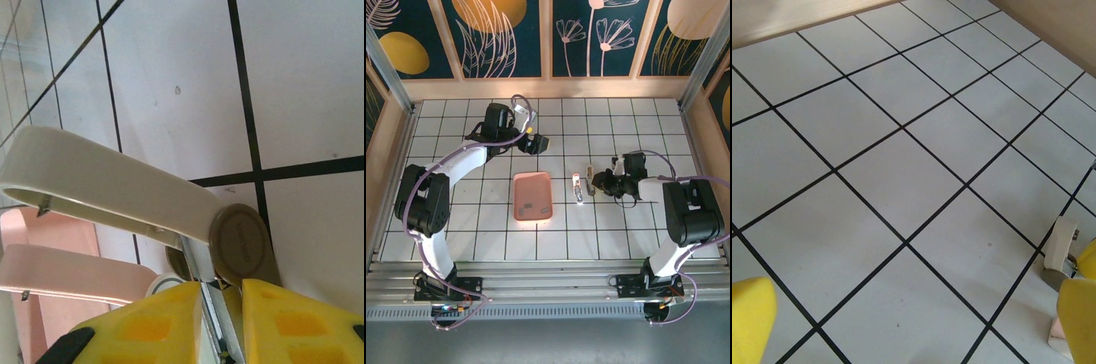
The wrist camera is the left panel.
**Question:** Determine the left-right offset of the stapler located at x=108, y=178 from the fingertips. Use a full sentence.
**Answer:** Measured left/right from the fingertips, the stapler located at x=108, y=178 sits 1.1 inches to the left.

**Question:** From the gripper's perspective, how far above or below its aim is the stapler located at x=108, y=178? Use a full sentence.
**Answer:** For the arm to point straight at the stapler located at x=108, y=178, its up/down shift in the gripper's own frame is 1.6 inches up.

